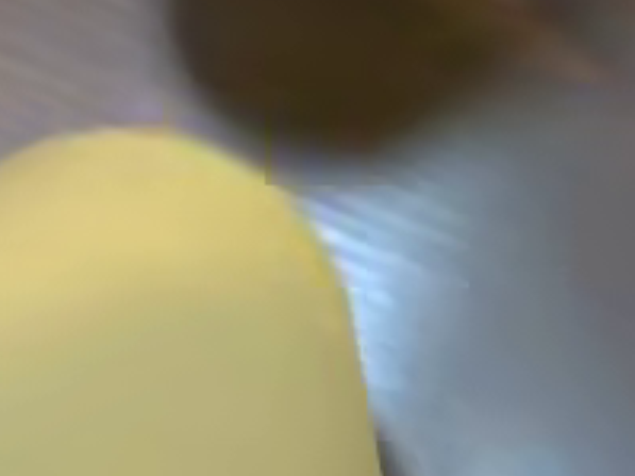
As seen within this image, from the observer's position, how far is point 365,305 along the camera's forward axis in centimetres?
20.8

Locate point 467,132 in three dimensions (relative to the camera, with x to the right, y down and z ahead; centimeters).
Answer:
(2.8, -2.0, 19.2)

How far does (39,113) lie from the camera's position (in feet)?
0.675

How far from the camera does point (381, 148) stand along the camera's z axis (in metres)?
0.196

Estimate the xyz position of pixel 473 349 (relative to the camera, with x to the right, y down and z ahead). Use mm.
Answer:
(32, 23, 207)

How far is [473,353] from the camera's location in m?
0.208

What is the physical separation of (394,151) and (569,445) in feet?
0.235

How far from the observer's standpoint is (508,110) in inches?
7.47

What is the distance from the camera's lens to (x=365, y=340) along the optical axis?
0.211m

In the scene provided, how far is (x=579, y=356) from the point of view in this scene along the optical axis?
0.669ft

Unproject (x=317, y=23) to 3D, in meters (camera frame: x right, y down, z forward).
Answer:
(0.000, -0.039, 0.190)

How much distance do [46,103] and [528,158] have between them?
0.307ft

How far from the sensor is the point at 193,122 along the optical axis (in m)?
0.201

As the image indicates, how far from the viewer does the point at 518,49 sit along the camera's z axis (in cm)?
18.5
